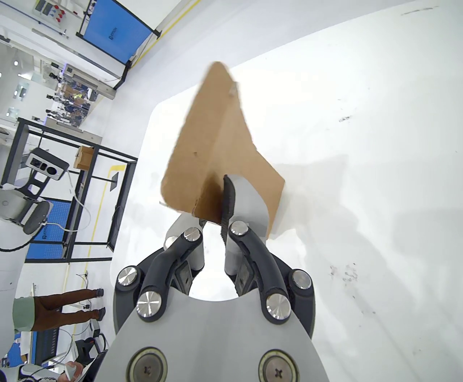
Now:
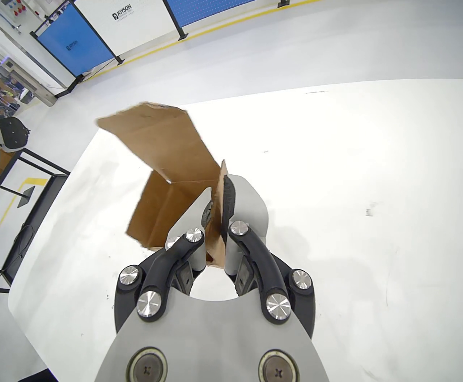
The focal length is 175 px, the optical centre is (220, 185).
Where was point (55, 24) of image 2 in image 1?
[94, 17]
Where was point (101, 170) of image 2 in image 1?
[158, 161]
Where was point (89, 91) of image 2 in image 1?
[138, 74]
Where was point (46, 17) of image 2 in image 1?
[84, 13]
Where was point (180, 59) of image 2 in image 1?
[214, 12]
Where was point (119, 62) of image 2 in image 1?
[158, 35]
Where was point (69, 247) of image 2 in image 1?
[145, 236]
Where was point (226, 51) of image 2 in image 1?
out of view
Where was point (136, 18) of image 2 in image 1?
out of view
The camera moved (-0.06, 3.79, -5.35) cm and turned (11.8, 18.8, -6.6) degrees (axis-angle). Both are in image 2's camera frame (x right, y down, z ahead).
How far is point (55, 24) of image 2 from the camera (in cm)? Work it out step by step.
In image 1: (94, 17)
Lens distortion: too large to triangulate
Depth ≈ 232.4 cm
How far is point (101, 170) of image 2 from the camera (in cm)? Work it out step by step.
In image 1: (158, 161)
Lens distortion: small
Without the rotation = (158, 161) rotated by (-11.8, -18.8, 6.6) degrees = (85, 184)
Disparity in x = 85 - 101 = -16 px
Pixels from centre = 85 - 220 = -135 px
Depth = (focal length × move right - pixels from centre × move ahead) / disparity = (175 × (-0.06) - (-135) × (-5.35)) / (-16) = (-10.5 - 722.25) / (-16) = -732.75 / (-16) = 45.8 cm
